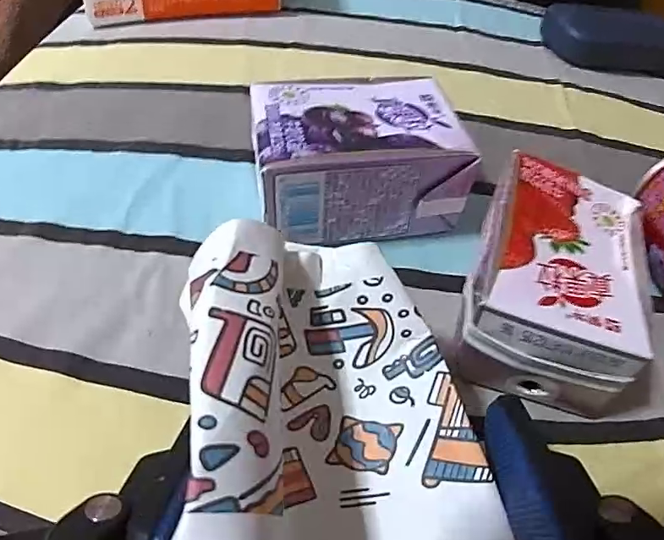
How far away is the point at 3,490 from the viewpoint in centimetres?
11.6

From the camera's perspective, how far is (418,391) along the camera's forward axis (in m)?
0.105

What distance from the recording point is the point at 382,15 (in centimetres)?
30.0

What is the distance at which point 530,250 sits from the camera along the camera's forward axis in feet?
0.440

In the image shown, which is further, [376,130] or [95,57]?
[95,57]

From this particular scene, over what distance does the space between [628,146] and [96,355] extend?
0.834 ft

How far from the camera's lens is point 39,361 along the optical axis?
0.467 ft

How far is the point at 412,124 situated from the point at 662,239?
0.313ft

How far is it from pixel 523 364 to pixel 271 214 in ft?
0.282

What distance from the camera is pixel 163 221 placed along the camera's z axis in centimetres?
18.1

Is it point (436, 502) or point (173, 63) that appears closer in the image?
point (436, 502)

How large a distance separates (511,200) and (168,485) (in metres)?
0.120

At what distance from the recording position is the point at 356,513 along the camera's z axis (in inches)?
3.51

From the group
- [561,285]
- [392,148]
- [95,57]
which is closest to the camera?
[561,285]

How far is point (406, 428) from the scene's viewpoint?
0.100m

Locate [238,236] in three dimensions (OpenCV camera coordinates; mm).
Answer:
(-19, -7, 104)

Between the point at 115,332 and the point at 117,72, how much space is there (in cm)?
16.4

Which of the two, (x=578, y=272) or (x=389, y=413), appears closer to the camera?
(x=389, y=413)

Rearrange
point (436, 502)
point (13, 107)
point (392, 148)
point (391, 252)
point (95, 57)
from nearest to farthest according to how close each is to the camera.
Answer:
1. point (436, 502)
2. point (392, 148)
3. point (391, 252)
4. point (13, 107)
5. point (95, 57)

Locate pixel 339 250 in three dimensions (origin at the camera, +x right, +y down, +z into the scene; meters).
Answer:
(0.002, -0.004, 0.122)

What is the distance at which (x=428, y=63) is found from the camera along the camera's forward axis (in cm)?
26.3

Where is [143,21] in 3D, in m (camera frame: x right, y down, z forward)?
(-0.120, -0.155, 0.286)

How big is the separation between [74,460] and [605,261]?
160mm
